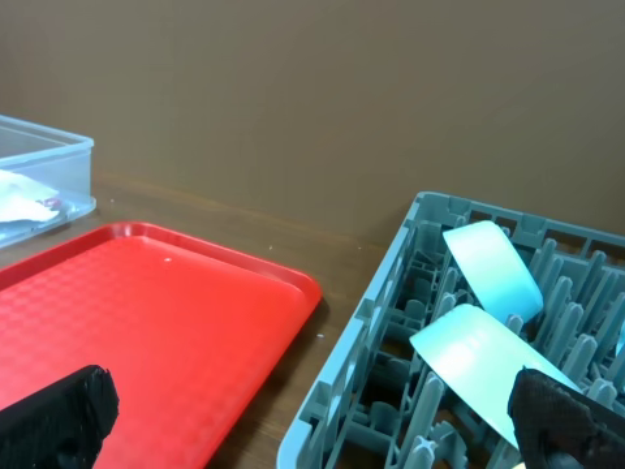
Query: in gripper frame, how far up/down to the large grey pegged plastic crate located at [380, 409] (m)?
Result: down by 0.177
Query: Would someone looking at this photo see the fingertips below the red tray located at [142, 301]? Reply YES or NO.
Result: YES
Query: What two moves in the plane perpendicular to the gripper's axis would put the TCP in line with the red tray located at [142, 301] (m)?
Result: left by 0.173; down by 0.169
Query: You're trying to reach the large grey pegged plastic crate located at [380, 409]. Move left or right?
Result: right
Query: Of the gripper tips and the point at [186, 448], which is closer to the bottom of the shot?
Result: the point at [186, 448]
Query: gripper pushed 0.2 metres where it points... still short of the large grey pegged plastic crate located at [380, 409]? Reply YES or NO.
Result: NO
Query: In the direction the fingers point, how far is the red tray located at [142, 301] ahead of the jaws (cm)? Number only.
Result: 28.8
